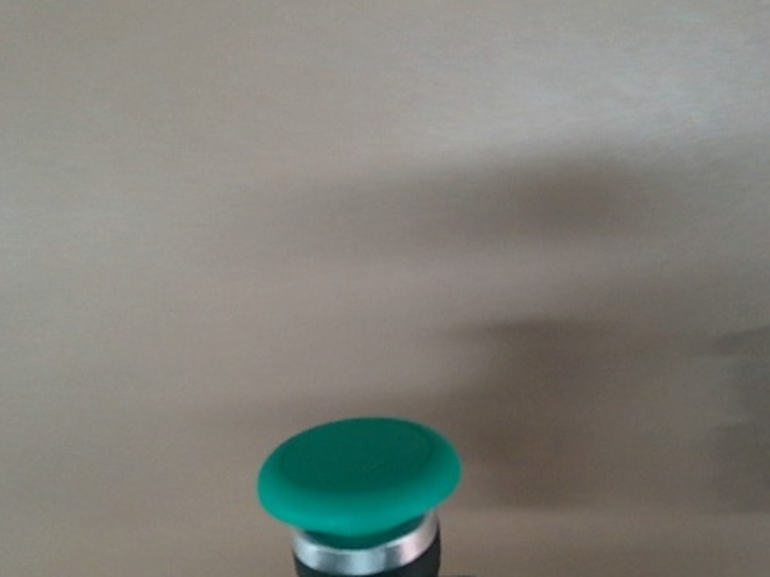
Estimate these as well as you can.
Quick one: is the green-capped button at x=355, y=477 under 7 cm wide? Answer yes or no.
Yes
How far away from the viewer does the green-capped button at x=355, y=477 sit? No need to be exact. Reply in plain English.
It's 13 cm away.
